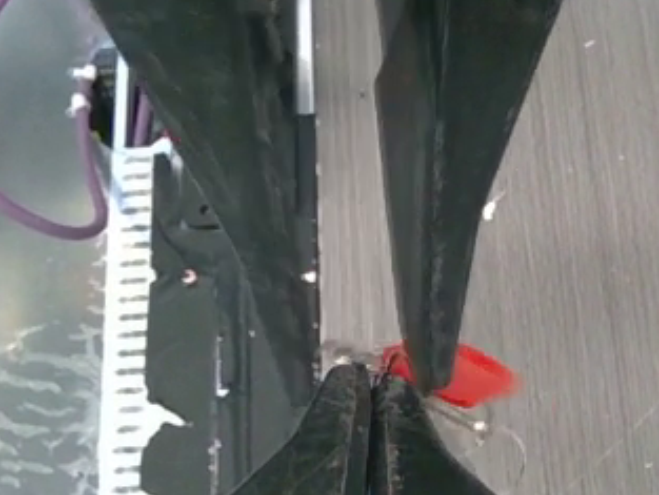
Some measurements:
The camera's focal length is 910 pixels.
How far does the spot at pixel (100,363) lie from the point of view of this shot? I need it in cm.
54
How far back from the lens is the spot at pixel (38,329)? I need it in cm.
55
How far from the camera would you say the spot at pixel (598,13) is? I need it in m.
0.55
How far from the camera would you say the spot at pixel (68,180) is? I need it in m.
0.58
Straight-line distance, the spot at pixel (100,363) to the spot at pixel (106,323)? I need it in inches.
1
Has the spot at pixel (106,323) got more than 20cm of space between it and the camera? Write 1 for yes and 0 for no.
1
